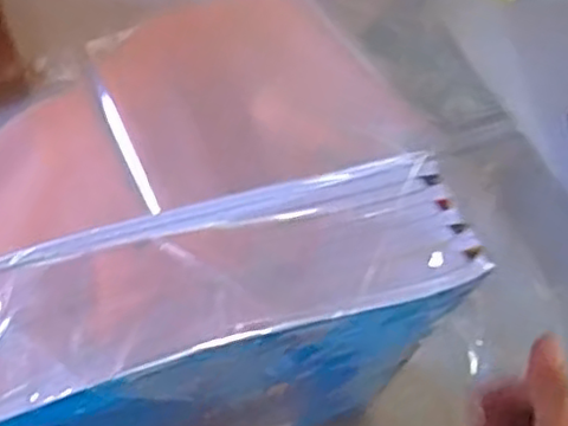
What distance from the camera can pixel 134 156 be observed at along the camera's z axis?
0.576m

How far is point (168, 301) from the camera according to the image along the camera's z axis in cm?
28.5

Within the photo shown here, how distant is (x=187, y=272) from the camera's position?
290 mm

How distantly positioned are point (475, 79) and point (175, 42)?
10.34 inches

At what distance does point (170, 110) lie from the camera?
0.603 m

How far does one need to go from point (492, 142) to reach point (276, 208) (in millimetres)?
368

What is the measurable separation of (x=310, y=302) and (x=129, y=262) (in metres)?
0.071

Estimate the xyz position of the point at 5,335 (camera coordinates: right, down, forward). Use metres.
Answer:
(-0.103, 0.045, 0.270)

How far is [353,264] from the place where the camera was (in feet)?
0.979

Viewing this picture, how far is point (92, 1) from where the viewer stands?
0.637 meters

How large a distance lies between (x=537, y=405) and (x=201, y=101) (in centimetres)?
35.3

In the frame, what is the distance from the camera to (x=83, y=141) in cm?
57.3

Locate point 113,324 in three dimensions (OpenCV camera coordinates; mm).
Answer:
(-65, 41, 280)

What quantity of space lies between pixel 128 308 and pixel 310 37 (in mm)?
450

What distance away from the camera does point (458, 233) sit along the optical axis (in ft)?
1.023

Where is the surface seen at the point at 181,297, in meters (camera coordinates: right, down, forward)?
(-0.040, 0.032, 0.287)

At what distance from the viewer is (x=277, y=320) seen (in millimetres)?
289
